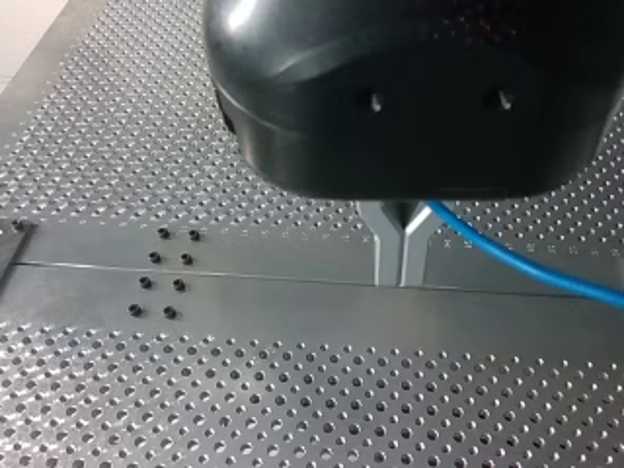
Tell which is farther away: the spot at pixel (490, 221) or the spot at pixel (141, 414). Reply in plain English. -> The spot at pixel (490, 221).
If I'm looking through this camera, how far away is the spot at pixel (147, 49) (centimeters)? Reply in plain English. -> Approximately 81.2 centimeters.
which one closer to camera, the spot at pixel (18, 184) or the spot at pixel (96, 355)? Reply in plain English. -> Looks like the spot at pixel (96, 355).
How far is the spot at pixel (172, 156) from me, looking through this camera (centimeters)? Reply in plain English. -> 67.0 centimeters from the camera.
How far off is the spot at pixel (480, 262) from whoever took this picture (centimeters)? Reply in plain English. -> 55.6 centimeters or so.
